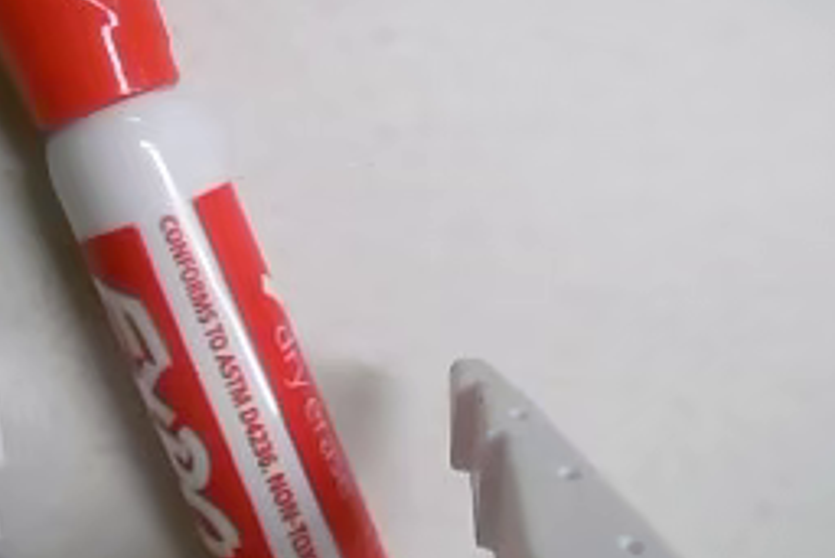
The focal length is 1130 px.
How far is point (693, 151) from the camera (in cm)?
16.1
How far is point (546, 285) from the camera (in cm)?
15.5
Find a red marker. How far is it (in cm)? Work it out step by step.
Location: (200, 367)
Endpoints: (141, 399), (293, 333)
Span in pixels = sqrt((293 - 141)^2 + (399 - 333)^2) = 166 px
Physical span ≈ 1.9 cm
Depth = focal length * physical span / span in pixels = 1130 * 1.9 / 166 = 12.9 cm
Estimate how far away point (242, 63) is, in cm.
14.3
